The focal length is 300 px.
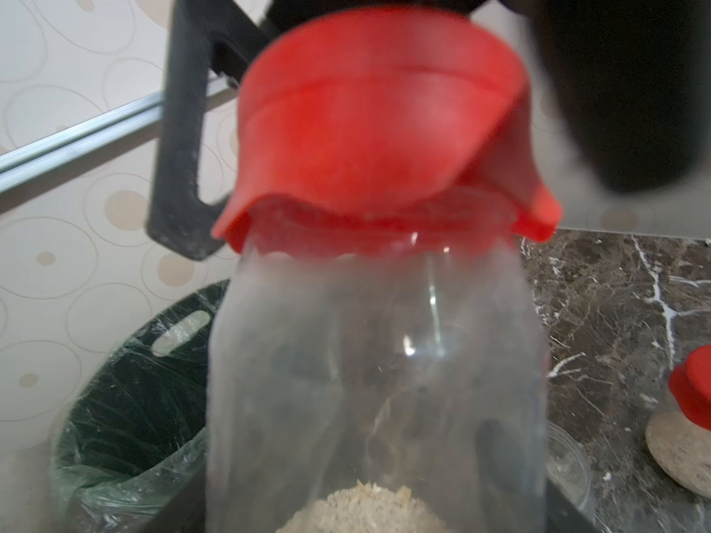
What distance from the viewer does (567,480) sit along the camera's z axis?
0.303m

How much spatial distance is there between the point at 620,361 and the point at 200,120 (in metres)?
0.498

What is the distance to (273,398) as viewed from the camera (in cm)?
6.9

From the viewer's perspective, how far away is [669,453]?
267 millimetres

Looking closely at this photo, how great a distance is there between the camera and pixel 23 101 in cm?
38.7

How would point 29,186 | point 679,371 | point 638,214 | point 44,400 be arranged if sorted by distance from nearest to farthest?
point 679,371 → point 29,186 → point 44,400 → point 638,214

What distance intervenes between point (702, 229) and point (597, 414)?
41.9 centimetres

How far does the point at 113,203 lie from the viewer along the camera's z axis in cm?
46.5

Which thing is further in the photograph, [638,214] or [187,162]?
[638,214]

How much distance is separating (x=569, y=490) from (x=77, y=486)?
0.422 meters

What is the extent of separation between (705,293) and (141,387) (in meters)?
0.714

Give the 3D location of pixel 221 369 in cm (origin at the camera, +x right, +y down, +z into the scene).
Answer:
(-3.7, 2.7, 8.4)

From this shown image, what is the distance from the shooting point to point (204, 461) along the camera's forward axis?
0.618ft

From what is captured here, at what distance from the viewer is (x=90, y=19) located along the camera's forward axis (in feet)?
1.364

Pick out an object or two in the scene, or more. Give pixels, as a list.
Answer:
- red lid (379, 114)

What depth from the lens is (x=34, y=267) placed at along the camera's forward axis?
0.415m

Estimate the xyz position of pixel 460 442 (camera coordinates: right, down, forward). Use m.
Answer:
(0.022, 0.034, 0.060)

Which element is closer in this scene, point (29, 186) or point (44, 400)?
point (29, 186)
